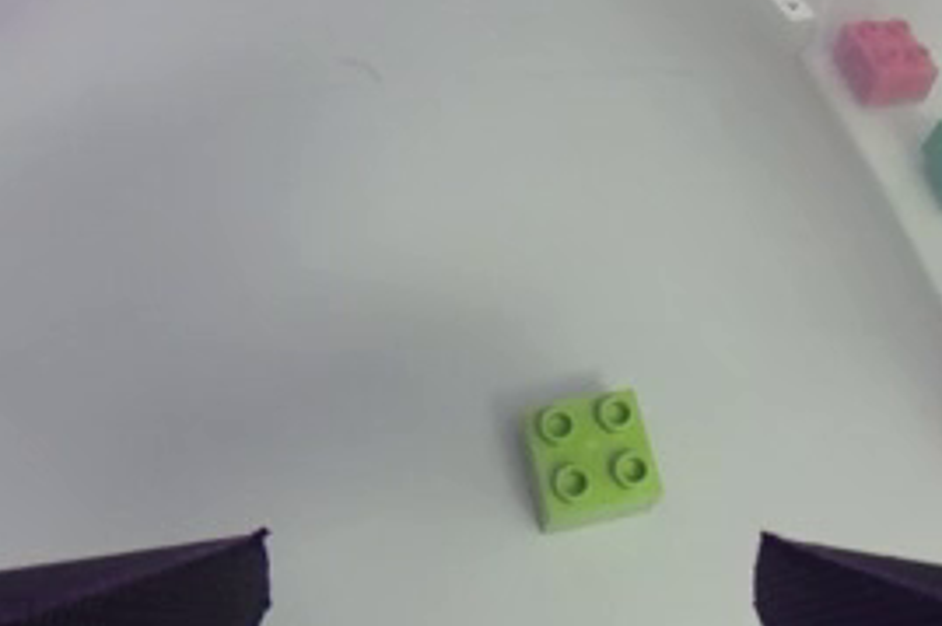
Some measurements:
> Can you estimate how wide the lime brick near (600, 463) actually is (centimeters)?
3.3 cm
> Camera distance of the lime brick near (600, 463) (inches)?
8.2 in
